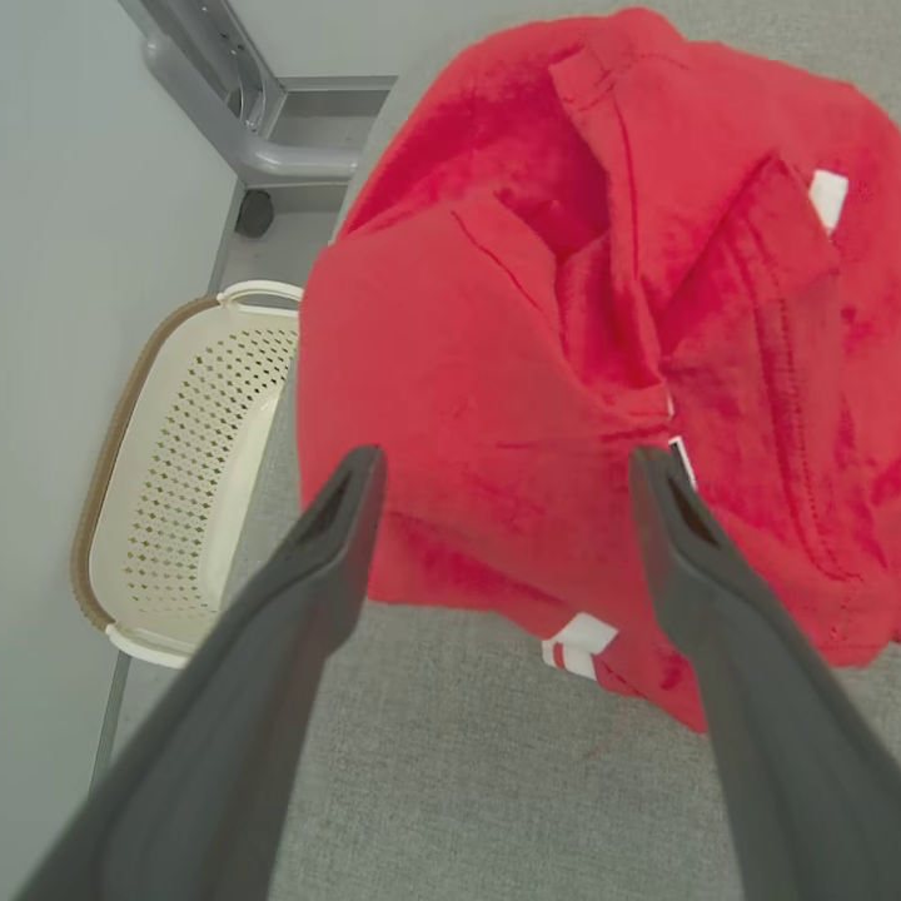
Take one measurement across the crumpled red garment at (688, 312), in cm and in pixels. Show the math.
True size ≈ 18.6 cm
Endpoints: (548, 658), (788, 67)
Size in the image = sqrt((788 - 548)^2 + (658 - 67)^2) = 638 px
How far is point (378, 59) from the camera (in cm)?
72.0
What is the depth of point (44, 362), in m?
0.472
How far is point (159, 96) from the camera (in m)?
0.580
